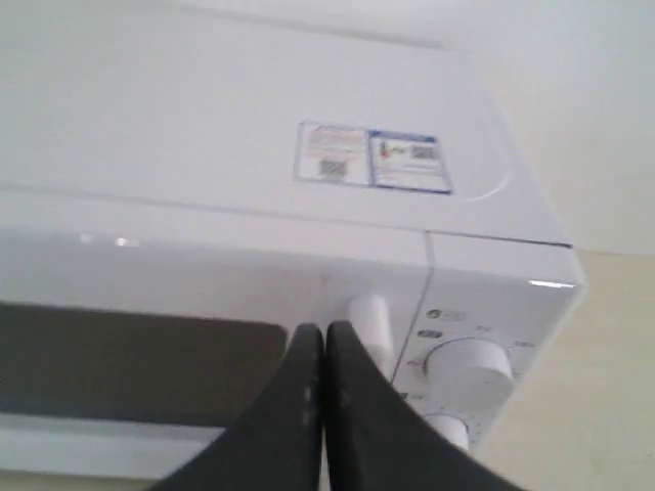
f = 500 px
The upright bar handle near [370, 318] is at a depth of 24.3 centimetres.
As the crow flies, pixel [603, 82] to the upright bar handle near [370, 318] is 42.3 centimetres.
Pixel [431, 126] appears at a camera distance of 35.1 centimetres.
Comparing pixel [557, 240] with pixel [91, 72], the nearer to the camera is pixel [557, 240].
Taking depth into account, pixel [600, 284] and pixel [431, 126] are 41.1 centimetres apart.
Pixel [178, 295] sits 25.6 centimetres from the camera.
